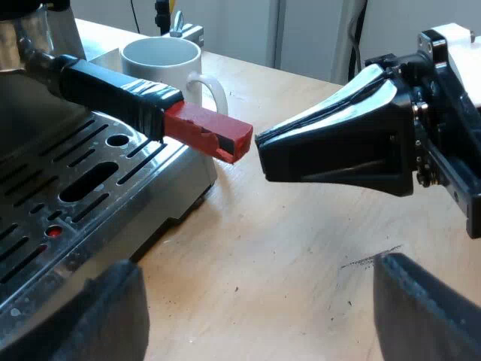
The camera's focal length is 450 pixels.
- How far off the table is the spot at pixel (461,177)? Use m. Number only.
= 0.18
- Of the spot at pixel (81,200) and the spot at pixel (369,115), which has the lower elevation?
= spot at pixel (81,200)
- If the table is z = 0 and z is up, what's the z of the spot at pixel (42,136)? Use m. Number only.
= 0.06
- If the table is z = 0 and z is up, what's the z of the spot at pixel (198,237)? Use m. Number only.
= 0.00
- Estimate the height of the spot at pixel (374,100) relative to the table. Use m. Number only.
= 0.18
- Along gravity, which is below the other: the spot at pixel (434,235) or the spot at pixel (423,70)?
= spot at pixel (434,235)
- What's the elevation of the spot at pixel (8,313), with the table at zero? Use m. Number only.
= 0.05
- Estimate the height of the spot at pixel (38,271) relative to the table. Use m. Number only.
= 0.06
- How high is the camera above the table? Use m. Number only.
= 0.27
